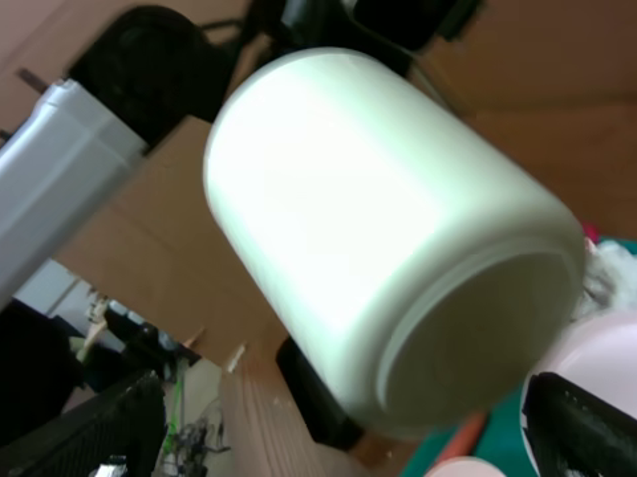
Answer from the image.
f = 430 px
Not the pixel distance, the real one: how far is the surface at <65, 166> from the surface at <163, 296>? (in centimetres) About 71 centimetres
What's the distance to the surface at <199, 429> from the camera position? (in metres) About 2.37 metres
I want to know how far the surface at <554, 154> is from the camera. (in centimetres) About 62 centimetres
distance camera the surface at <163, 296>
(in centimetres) About 91 centimetres
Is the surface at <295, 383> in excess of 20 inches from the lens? Yes
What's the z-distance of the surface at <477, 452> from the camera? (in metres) About 0.42 metres
